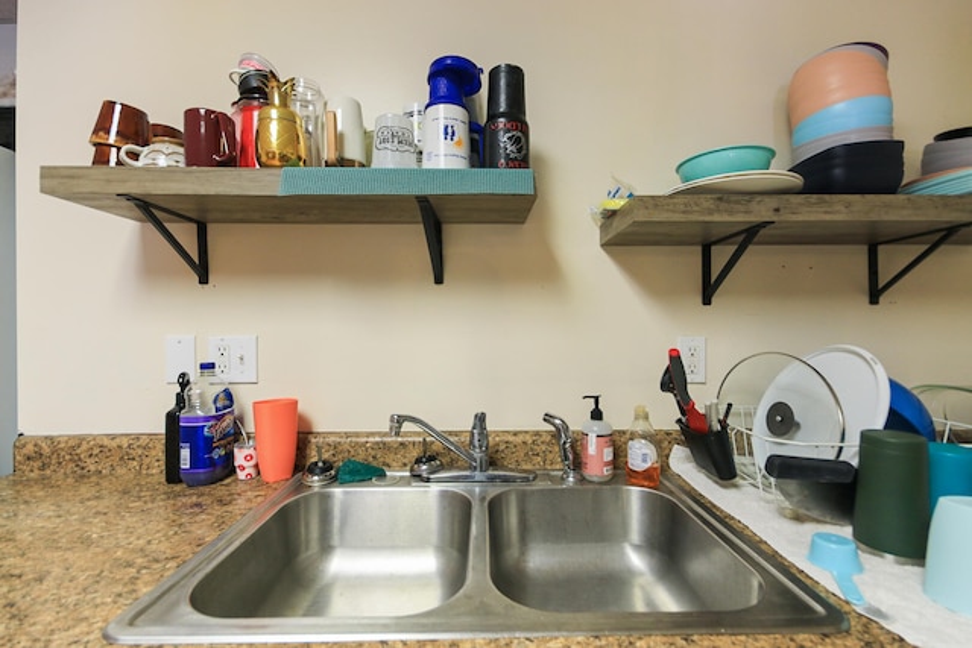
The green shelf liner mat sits 866 mm from the camera.
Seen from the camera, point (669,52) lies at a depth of 1102 mm.
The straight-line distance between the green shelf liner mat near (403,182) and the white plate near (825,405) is 828 mm.
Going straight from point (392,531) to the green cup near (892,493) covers 812 mm.
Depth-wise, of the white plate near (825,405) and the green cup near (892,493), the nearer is the green cup.
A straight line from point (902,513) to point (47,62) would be 1734 mm long.
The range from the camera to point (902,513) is 697 mm.
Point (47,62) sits 1075 mm from the camera.
